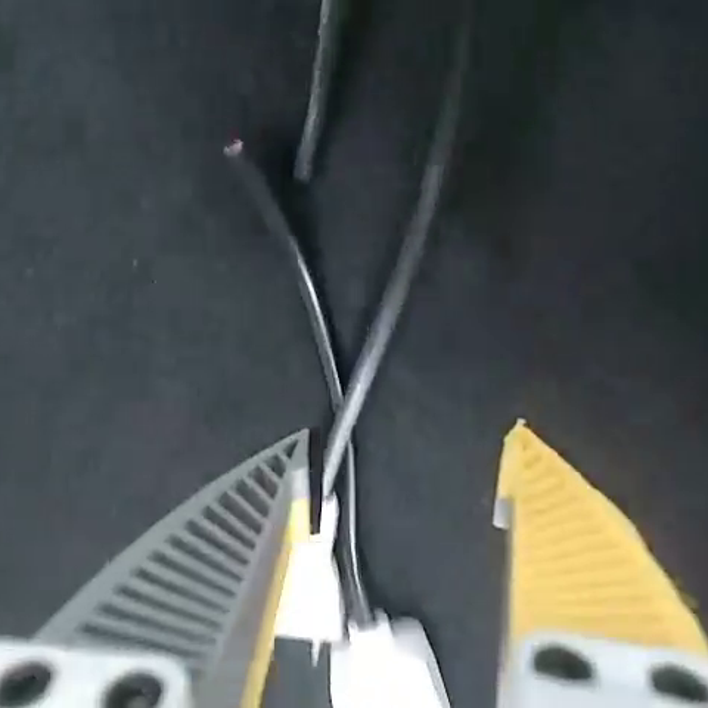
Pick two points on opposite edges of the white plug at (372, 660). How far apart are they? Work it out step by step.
Physical span ~ 3.0 cm
Endpoints: (331, 660), (434, 660)
Apparent span = 434 - 331 = 103 px
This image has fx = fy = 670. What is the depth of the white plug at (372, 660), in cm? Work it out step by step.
Depth = focal length * physical span / apparent span = 670 * 3.0 / 103 = 19.5 cm
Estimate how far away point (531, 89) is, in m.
0.139
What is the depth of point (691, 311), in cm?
15.9
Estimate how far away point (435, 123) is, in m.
0.142
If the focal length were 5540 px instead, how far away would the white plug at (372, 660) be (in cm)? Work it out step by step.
Depth = focal length * physical span / apparent span = 5540 * 3.0 / 103 = 161.4 cm
